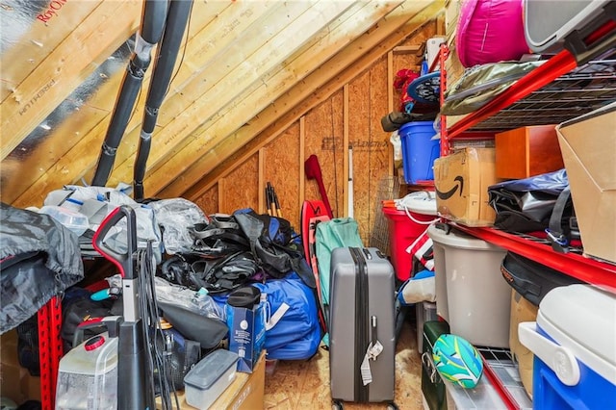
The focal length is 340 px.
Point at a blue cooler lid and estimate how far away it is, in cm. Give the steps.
Location: (582, 324)
Edge pixels: (554, 288), (615, 384)
Span in the image = sqrt((615 - 554)^2 + (384 - 288)^2) = 114 px
Real span ≈ 25.6 cm
Distance from the camera = focal length * real span / span in the image = 340 * 25.6 / 114 = 76.4 cm
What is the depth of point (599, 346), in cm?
69.4
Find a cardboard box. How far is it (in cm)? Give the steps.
Location: (593, 176)
Edge pixels: (587, 115), (599, 257)
Span in the image = sqrt((599 - 587)^2 + (257 - 115)^2) = 143 px
Real span ≈ 34.8 cm
Distance from the camera = focal length * real span / span in the image = 340 * 34.8 / 143 = 82.7 cm
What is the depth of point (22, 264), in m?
1.22
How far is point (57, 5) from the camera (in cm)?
130.8
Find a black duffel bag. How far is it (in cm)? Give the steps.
Location: (536, 207)
Edge pixels: (488, 192), (576, 219)
Span in the image = sqrt((576 - 488)^2 + (219 - 192)^2) = 92 px
Real span ≈ 29.0 cm
Distance from the camera = focal length * real span / span in the image = 340 * 29.0 / 92 = 107.2 cm
